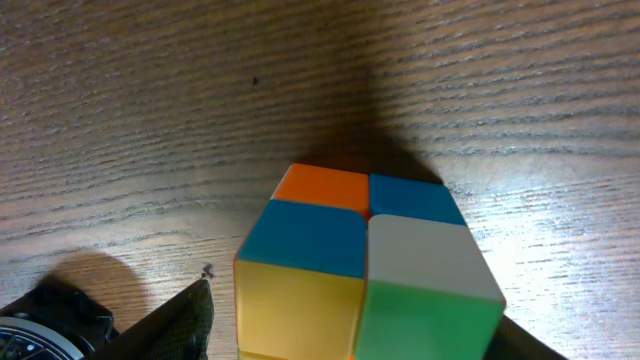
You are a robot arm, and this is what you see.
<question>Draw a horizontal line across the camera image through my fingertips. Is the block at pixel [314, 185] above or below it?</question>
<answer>Above</answer>
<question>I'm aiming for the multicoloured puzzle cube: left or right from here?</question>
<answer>Right</answer>
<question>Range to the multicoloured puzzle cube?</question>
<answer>2.4 inches</answer>
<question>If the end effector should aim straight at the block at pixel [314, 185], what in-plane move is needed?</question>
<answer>0.0 inches left; 1.2 inches up</answer>
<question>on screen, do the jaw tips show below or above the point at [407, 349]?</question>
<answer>Above</answer>
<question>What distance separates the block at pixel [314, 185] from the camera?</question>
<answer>3.7 inches</answer>
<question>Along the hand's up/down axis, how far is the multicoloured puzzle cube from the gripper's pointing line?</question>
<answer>1.0 inches up</answer>
